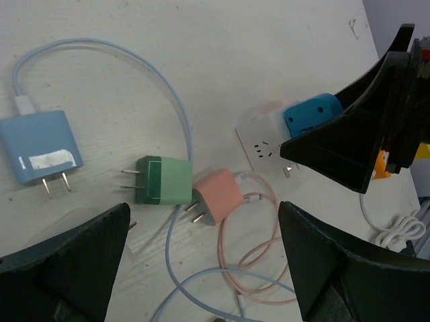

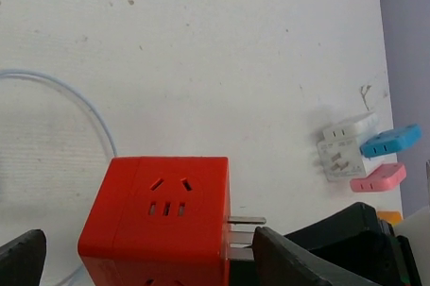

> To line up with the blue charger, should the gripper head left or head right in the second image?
right
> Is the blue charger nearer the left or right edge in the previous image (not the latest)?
left
